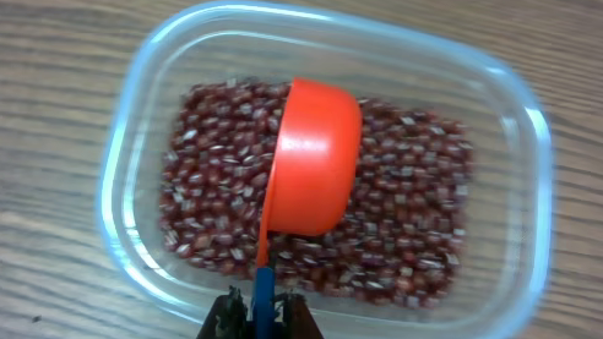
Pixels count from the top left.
In this picture, how far from the camera is the spot at [477, 158] in mm?
approximately 231 mm
Tell me if the spot at [161, 222] is beyond 240 mm from the camera.
nope
I'd like the distance from the camera to the spot at [93, 129]. I need it in mm.
approximately 202 mm
Tell me which of the spot at [522, 302] and the spot at [357, 15] is more distant from the lens.
the spot at [357, 15]
Find the distance between the spot at [365, 137] and the camera. I need it in mm.
approximately 189 mm
please estimate depth for the spot at [397, 116]
I need it in mm.
approximately 189 mm
Please give distance of the spot at [357, 15] from the spot at [522, 302]. I need it in mm.
approximately 175 mm
